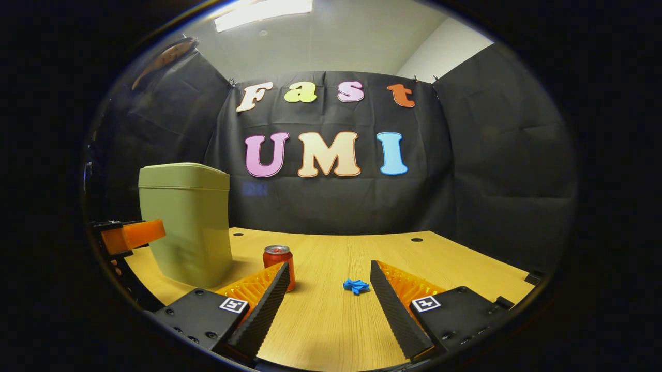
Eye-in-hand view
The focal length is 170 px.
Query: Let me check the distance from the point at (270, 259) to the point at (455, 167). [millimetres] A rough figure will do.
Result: 1117 mm
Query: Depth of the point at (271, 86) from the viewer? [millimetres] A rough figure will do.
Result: 973 mm
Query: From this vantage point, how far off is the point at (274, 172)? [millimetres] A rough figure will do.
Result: 951 mm
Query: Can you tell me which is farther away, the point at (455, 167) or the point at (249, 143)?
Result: The point at (249, 143)
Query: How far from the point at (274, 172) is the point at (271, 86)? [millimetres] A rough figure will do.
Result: 845 mm
